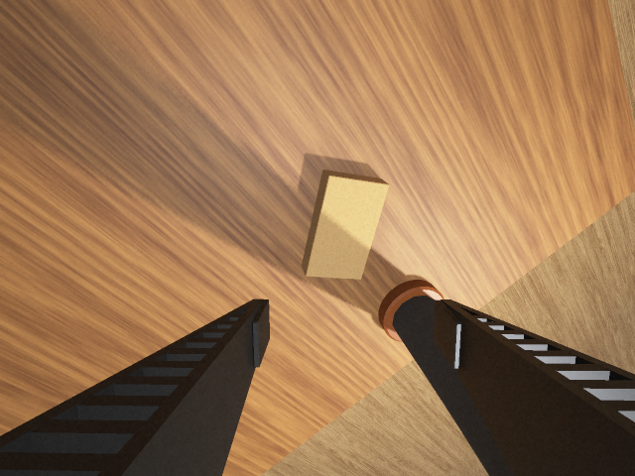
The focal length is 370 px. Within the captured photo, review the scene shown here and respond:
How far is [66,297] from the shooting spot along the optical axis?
37.7cm

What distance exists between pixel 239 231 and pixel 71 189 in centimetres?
15.6

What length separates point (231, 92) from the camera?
1.100ft

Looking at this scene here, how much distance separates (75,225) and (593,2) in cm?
57.0

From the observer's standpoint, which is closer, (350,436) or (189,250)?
(189,250)

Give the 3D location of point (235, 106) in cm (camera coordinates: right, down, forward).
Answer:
(-7.6, -12.2, 34.1)

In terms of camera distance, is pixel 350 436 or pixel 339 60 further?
pixel 350 436

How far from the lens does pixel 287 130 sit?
362 millimetres

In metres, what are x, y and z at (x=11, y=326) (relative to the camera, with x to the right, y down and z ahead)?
(-0.312, 0.090, 0.376)

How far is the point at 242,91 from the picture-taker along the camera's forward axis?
337mm

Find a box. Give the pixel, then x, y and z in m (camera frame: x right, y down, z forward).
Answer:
[343, 225], at (0.028, -0.013, 0.396)

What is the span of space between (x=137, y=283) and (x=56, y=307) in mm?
83

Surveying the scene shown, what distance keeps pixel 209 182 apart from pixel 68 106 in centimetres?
12.8

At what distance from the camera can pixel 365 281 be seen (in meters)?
0.467

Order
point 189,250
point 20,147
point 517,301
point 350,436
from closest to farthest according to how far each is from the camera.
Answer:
point 20,147 → point 189,250 → point 517,301 → point 350,436

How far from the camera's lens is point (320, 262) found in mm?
409

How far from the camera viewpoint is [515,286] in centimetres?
191.8

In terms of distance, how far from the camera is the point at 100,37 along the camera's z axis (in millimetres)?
294
